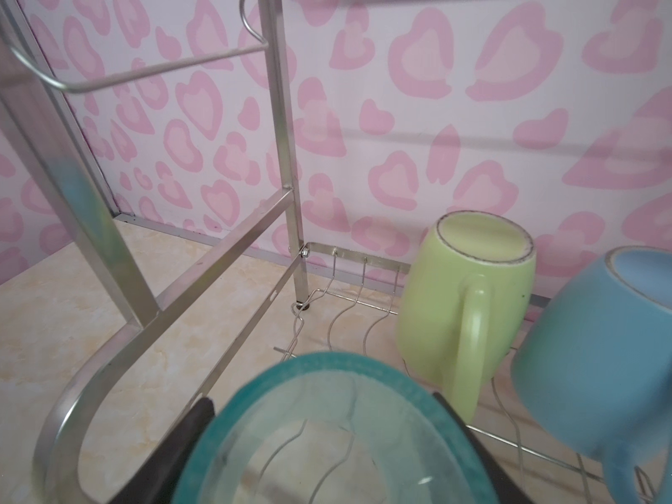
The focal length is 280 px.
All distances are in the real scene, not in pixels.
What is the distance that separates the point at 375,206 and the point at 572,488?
281 millimetres

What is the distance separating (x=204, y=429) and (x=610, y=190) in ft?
1.141

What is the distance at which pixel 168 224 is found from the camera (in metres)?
0.511

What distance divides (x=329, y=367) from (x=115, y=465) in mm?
271

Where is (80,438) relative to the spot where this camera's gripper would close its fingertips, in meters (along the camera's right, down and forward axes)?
(-0.102, 0.025, 0.019)

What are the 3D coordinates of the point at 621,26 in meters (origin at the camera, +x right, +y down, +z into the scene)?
(0.198, -0.148, 0.213)

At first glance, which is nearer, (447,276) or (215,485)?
(215,485)

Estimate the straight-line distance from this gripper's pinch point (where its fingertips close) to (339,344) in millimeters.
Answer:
217

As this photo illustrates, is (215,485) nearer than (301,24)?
Yes

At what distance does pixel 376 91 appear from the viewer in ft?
0.929

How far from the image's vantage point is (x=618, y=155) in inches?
9.85

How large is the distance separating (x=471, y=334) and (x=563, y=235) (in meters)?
0.208

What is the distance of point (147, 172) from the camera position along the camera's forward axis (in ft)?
1.497

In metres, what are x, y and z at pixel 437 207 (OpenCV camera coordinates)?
(0.111, -0.047, 0.325)

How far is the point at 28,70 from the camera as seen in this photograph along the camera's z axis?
0.077 metres

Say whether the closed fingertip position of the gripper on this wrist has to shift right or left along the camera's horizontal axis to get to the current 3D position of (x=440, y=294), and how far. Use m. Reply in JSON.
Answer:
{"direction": "right", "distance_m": 0.073}

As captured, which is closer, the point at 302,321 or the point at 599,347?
the point at 599,347

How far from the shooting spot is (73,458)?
0.112 metres

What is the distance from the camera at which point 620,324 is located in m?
0.153

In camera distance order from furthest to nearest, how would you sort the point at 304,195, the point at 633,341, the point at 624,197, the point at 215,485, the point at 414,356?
the point at 304,195 → the point at 624,197 → the point at 414,356 → the point at 633,341 → the point at 215,485

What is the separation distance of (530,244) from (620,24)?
169mm

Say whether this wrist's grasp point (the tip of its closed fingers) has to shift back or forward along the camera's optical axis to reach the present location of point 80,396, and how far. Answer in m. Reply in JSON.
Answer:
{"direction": "forward", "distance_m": 0.018}

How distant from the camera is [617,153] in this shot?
250mm

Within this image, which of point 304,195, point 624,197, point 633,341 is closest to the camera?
point 633,341

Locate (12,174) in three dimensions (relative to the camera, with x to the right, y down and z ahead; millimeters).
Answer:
(-516, -116, 410)

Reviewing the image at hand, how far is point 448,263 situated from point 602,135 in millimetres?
190

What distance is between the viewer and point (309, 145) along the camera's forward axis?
1.100 feet
